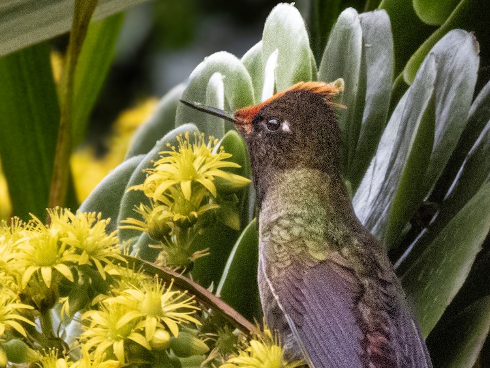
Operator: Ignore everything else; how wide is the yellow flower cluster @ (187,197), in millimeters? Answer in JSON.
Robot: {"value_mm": 23}
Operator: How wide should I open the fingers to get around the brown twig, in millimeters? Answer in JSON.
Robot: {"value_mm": 2}
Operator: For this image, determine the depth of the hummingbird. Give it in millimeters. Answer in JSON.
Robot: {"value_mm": 269}
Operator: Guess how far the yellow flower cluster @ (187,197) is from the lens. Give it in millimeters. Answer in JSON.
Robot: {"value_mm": 287}
